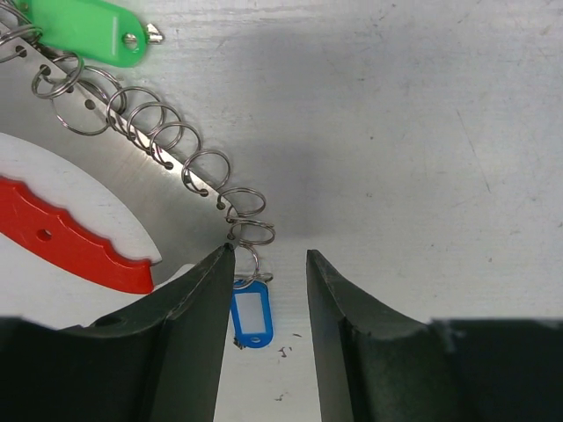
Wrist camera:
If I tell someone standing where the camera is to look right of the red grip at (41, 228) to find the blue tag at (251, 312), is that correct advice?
yes
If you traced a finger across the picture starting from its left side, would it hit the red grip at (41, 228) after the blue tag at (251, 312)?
no
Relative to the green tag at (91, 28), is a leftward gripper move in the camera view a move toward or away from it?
toward
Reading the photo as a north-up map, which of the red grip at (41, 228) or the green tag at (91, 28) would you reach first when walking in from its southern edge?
the red grip
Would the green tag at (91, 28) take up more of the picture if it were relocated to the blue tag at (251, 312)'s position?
no
